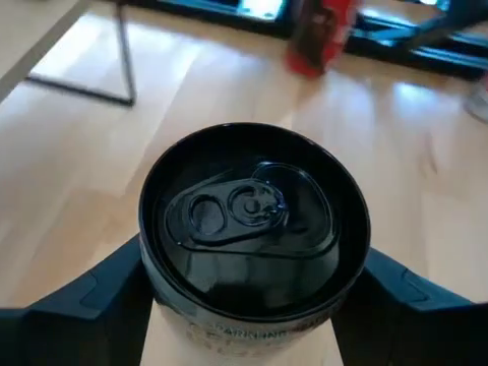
The width across the can at (255,218) works out to 5.5 cm.
The camera sees the can at (255,218) at a depth of 8.0 cm.
